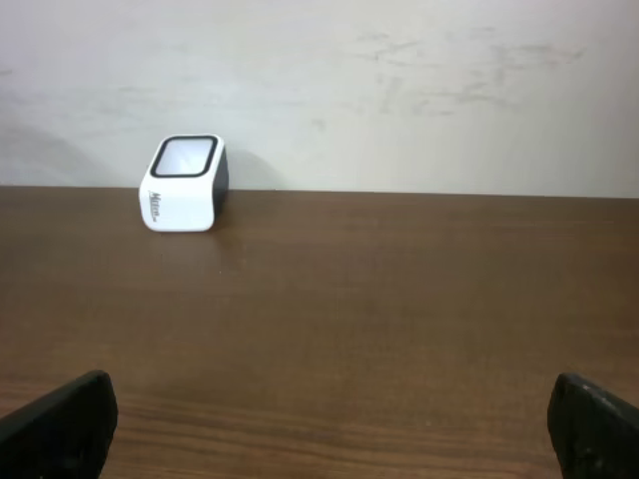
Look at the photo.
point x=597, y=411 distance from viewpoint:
7.7 centimetres
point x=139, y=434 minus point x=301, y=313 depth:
-10.7 centimetres
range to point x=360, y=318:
38.2 centimetres
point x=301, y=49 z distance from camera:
55.7 centimetres
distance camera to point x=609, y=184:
59.3 centimetres
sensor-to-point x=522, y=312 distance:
38.1 centimetres
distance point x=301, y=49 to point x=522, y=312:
41.1 centimetres
